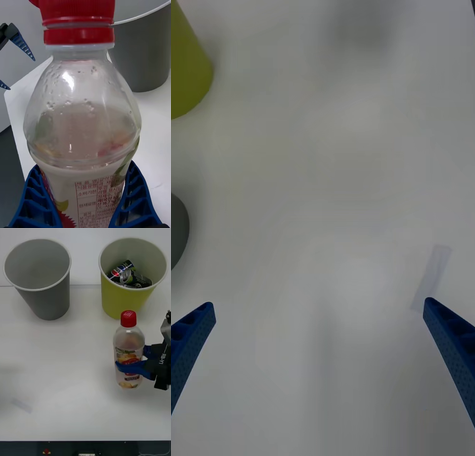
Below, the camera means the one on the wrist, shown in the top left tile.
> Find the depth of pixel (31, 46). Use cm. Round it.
145 centimeters from the camera.
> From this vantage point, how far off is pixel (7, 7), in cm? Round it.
Maybe 116 centimeters.
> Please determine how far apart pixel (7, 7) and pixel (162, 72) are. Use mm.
~1390 millimeters
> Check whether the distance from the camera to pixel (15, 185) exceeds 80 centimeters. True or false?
true
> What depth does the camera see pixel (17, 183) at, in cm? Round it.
Its depth is about 133 centimeters.
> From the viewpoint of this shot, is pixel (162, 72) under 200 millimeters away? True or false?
false
